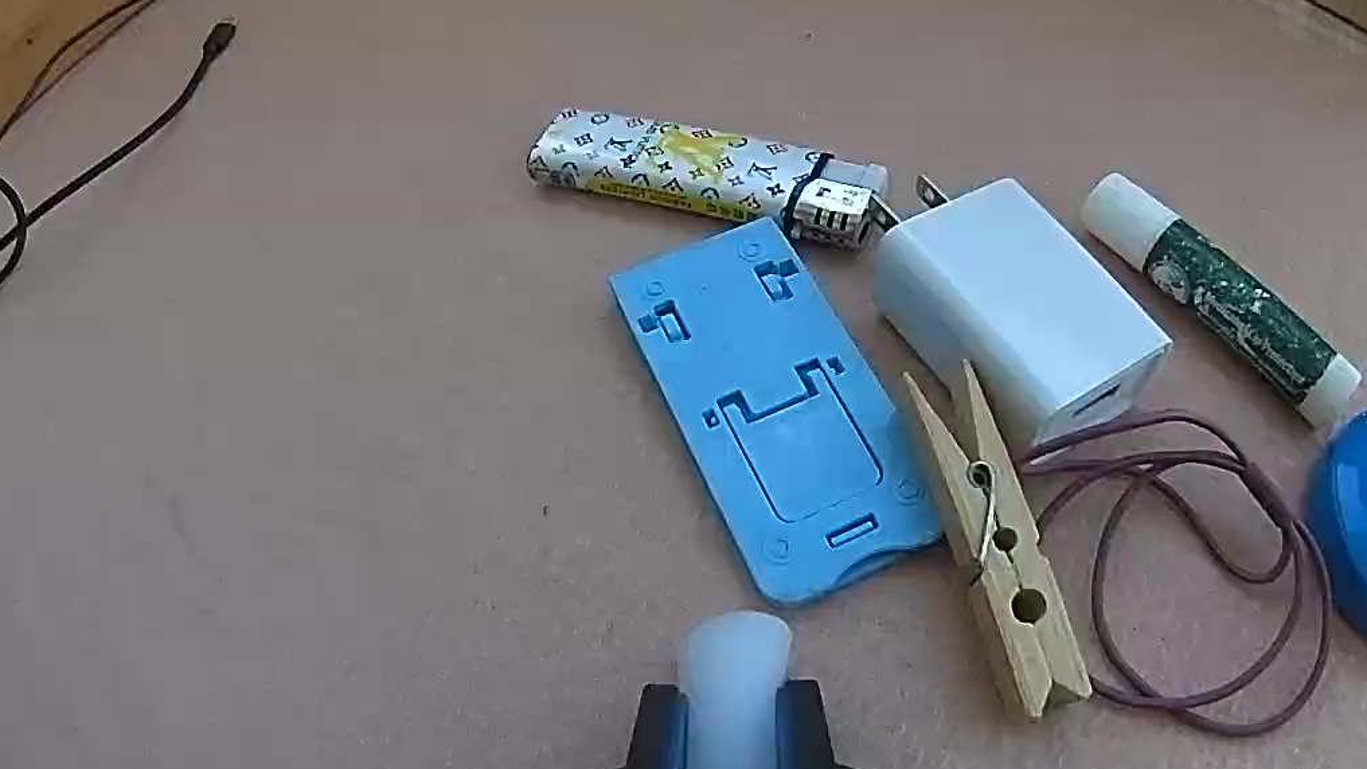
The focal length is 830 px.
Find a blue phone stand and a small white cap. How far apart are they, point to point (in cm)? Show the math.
Blue phone stand: pixel (778, 425), depth ≈ 14.6 cm
Small white cap: pixel (731, 706), depth ≈ 11.5 cm
Difference in the image plane ≈ 4.3 cm
Depth difference = 14.6 - 11.5 = 3.1 cm
Total distance = sqrt(difference in the image plane^2 + depth difference^2) = sqrt(4.3^2 + 3.1^2) = 5.3 cm
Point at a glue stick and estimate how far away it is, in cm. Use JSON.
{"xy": [1222, 303], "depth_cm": 14.4}
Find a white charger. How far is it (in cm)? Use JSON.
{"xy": [1018, 308], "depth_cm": 13.3}
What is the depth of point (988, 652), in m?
0.123
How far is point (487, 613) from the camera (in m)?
0.141
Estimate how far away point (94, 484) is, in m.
0.163
